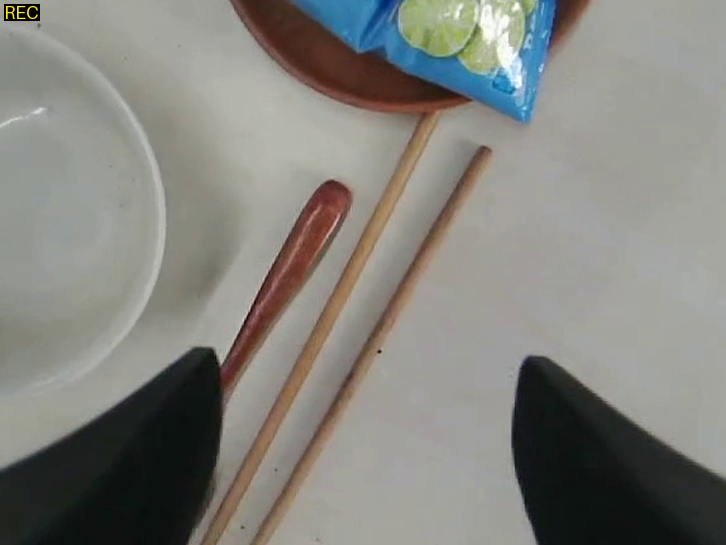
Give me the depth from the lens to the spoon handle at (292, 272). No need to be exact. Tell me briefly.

Depth: 25 cm.

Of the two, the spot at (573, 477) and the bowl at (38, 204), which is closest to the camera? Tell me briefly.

It's the spot at (573, 477).

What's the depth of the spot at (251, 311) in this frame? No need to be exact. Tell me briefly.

26 cm, roughly.

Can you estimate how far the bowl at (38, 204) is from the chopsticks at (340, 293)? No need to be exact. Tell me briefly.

Looks like 13 cm.

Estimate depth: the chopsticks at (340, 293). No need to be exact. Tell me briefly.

It's 26 cm away.

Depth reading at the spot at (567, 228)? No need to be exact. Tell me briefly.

26 cm or so.

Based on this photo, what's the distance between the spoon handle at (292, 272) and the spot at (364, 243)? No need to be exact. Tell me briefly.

The distance is about 3 cm.

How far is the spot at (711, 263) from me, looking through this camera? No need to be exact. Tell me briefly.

26 cm.

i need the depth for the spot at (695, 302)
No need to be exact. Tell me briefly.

About 27 cm.

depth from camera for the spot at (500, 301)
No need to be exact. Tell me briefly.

Estimated at 27 cm.

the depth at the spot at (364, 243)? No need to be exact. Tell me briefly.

That's 26 cm.

